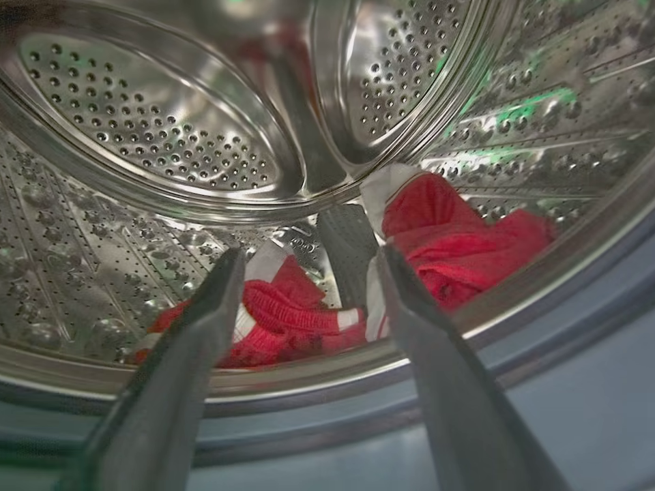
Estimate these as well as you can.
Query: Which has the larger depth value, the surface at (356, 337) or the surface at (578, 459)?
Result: The surface at (356, 337).
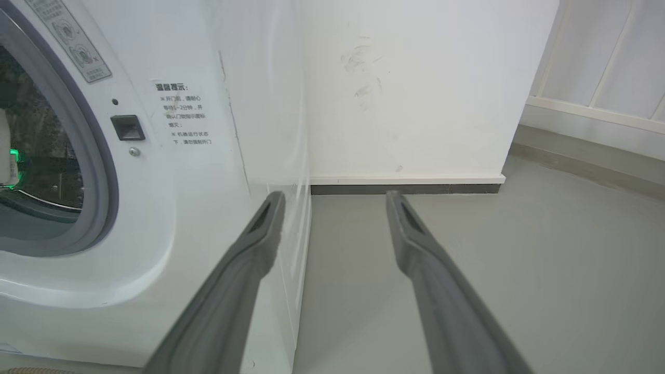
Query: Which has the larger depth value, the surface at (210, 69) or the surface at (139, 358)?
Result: The surface at (139, 358).
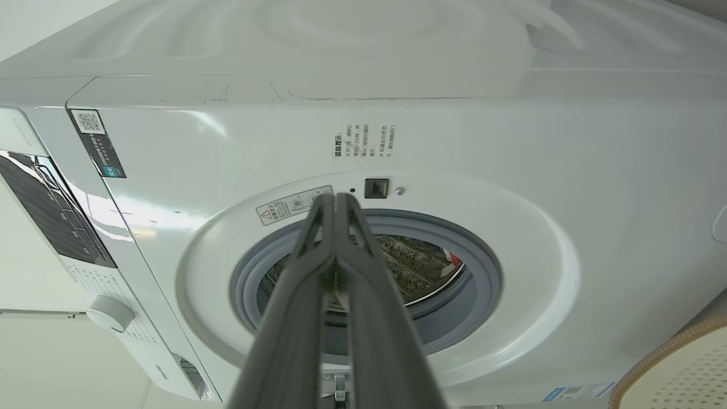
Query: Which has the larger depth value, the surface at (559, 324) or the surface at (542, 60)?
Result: The surface at (559, 324).
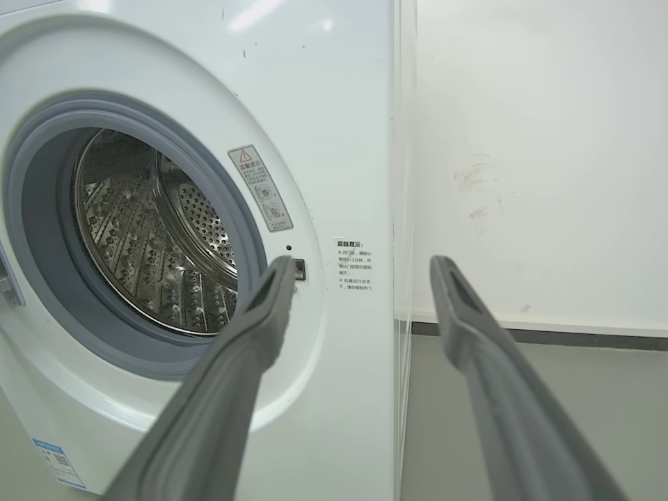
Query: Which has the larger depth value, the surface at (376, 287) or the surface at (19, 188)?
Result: The surface at (19, 188).
